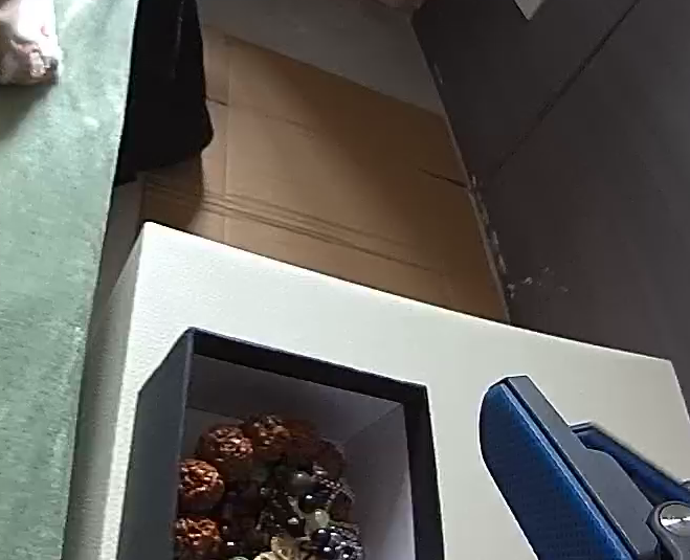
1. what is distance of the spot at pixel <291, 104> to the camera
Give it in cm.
119.9cm from the camera.
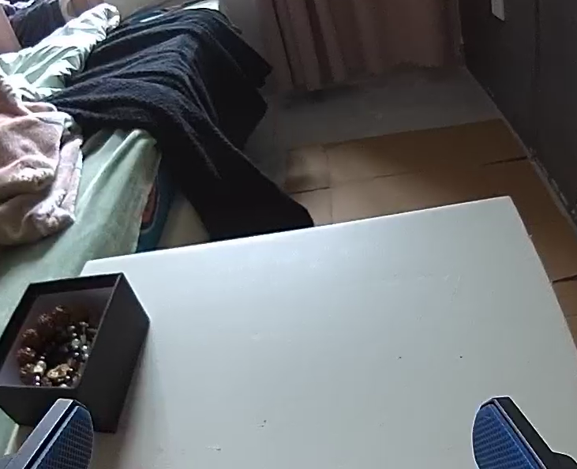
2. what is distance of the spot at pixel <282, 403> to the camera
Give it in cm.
31.2cm from the camera.
